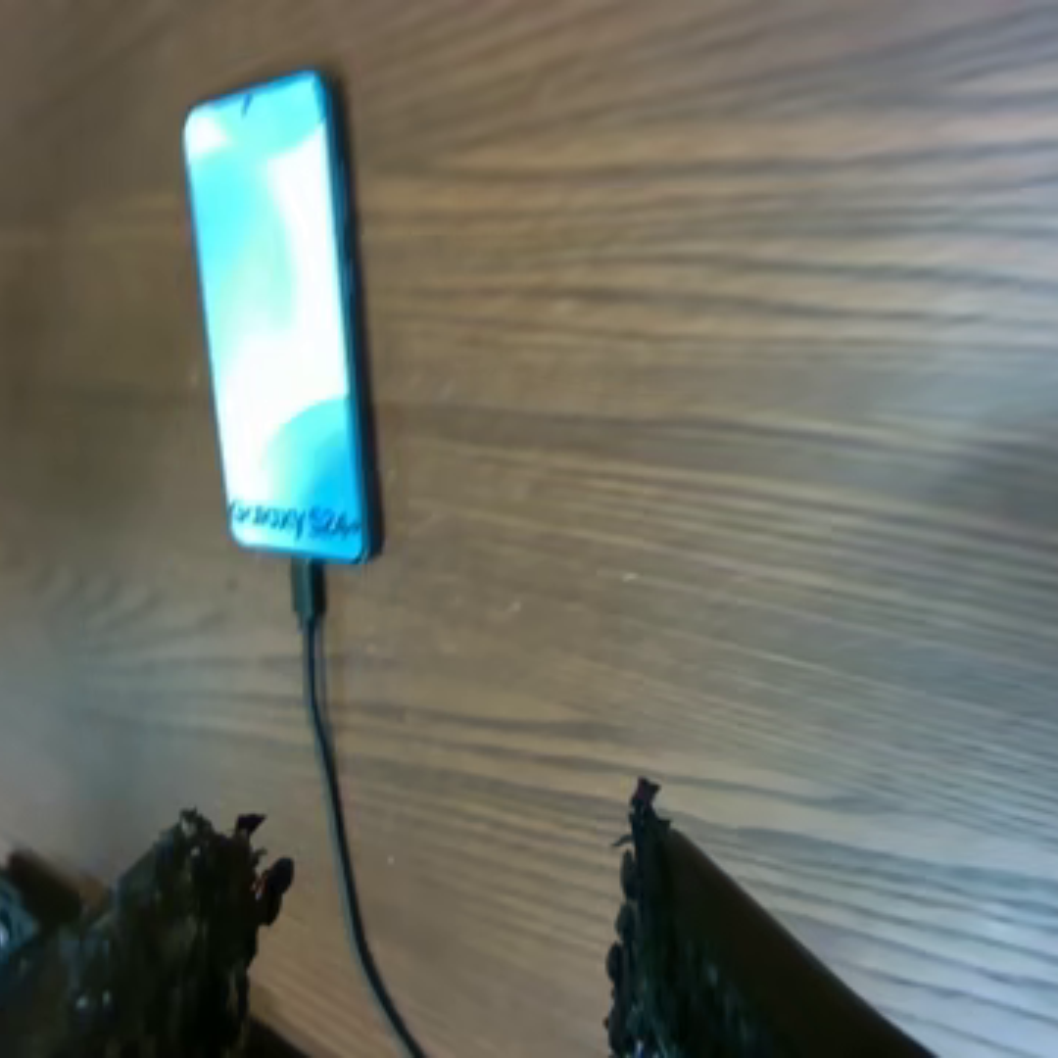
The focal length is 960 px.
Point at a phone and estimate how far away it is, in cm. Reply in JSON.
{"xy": [268, 201], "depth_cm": 31.5}
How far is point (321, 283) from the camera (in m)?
0.306
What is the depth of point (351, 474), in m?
0.317
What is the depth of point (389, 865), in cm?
36.0
